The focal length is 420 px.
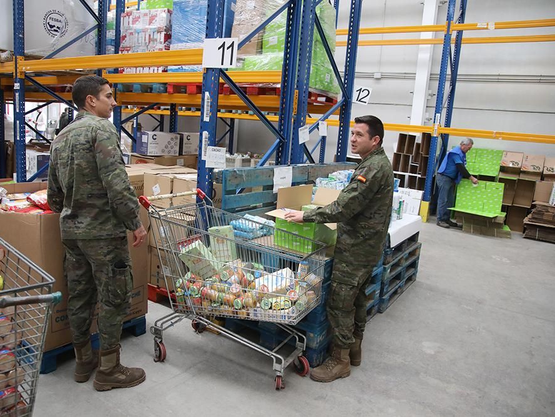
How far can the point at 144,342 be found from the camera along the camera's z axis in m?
3.47

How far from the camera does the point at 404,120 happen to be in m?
12.0

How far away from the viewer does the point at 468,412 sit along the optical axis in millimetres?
2983

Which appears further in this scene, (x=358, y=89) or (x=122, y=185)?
(x=358, y=89)

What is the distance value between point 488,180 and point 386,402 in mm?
8197

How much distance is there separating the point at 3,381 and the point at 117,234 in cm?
123

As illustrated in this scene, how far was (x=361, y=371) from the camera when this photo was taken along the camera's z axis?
3387mm

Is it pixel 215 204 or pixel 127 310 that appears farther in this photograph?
pixel 215 204

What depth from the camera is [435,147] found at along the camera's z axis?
9549 millimetres

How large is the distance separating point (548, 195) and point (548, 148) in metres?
1.49

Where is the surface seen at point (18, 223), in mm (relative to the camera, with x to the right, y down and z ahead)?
(-1768, 102, 2827)

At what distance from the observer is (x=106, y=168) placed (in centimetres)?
250

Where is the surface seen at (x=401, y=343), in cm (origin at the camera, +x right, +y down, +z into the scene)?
(115, 125, 393)

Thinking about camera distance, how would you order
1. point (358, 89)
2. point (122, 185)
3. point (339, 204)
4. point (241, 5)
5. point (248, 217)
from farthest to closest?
point (358, 89)
point (241, 5)
point (248, 217)
point (339, 204)
point (122, 185)

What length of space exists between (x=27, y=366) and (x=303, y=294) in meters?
1.69

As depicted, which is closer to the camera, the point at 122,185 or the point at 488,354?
the point at 122,185

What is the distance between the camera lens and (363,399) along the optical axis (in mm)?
3008

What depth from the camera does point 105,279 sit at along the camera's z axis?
2.68 meters

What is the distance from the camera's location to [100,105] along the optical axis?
8.72 ft

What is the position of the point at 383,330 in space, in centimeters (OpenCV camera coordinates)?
(104, 120, 416)

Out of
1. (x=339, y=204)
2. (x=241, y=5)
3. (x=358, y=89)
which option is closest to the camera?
(x=339, y=204)

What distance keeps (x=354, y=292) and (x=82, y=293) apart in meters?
1.91

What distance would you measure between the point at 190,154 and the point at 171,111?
1.11 metres
